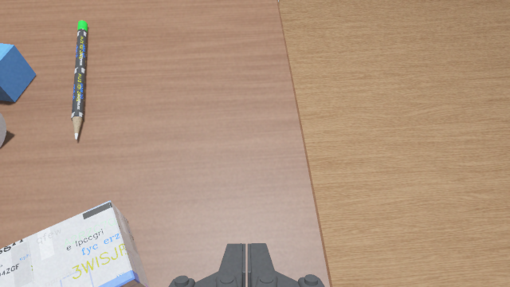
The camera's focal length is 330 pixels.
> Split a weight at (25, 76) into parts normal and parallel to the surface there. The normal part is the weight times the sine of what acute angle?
0 deg
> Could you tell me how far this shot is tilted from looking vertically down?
35 deg
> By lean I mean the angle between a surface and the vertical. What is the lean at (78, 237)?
90 deg
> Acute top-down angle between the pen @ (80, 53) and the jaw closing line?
76 deg
